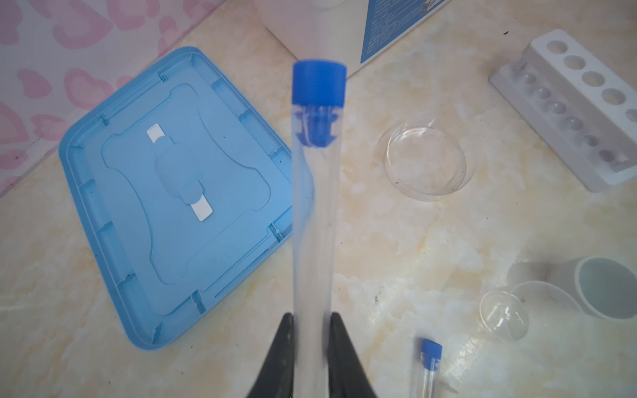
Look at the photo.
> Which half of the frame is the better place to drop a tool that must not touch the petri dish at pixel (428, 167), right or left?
left
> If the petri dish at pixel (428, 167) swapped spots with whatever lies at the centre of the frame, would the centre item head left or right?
right
